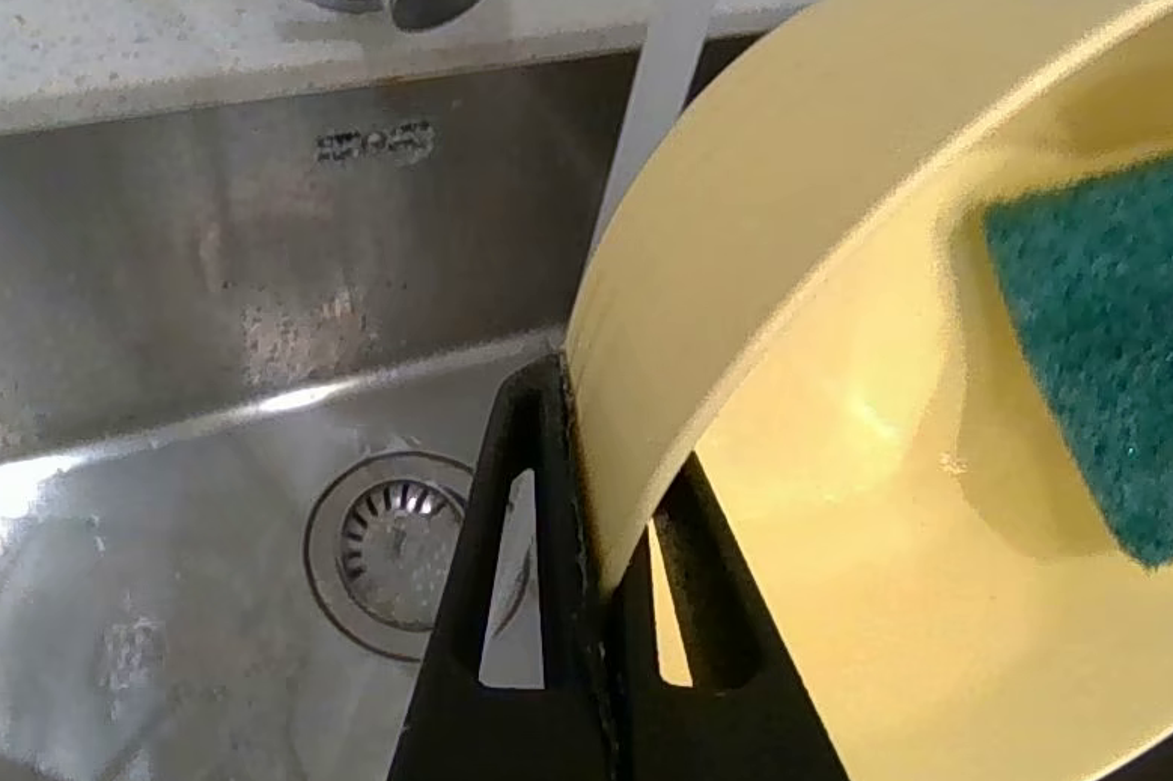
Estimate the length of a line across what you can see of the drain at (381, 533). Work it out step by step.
Physical span ≈ 10.6 cm
Endpoints: (350, 637), (406, 452)
Apparent span = sqrt((406 - 350)^2 + (637 - 452)^2) = 193 px
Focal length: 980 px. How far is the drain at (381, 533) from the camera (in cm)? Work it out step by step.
Distance from the camera = focal length * physical span / apparent span = 980 * 10.6 / 193 = 53.8 cm
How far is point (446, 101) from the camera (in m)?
0.418
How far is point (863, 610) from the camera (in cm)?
16.8
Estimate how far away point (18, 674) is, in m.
0.442
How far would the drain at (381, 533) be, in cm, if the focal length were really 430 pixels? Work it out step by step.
Distance from the camera = focal length * physical span / apparent span = 430 * 10.6 / 193 = 23.6 cm
